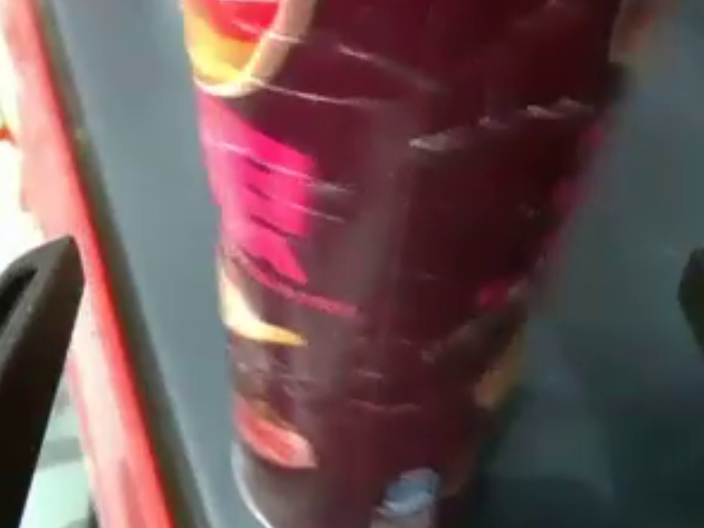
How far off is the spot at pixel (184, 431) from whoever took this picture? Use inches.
approx. 8.7 in
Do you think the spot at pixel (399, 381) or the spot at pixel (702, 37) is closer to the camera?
the spot at pixel (399, 381)
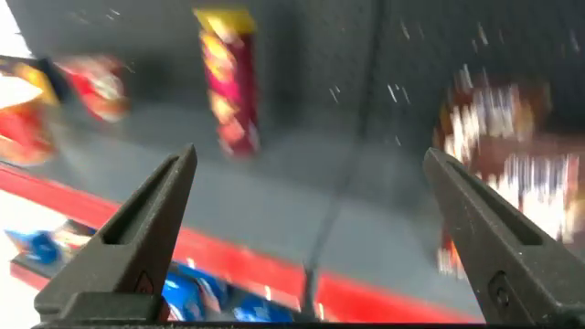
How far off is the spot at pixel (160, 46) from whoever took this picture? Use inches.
approx. 23.2 in
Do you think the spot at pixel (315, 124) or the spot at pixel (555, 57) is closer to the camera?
the spot at pixel (555, 57)
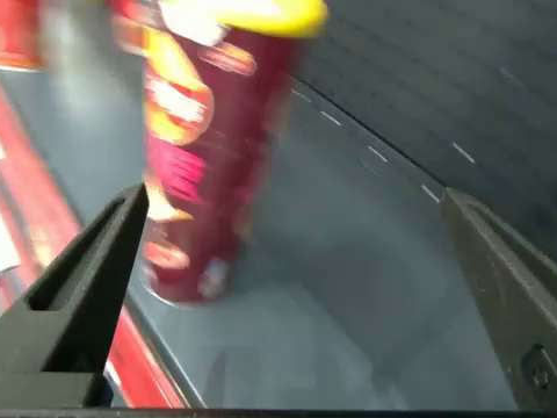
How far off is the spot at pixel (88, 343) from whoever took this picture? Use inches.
approx. 3.2 in
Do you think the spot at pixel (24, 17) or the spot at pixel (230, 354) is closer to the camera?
the spot at pixel (230, 354)
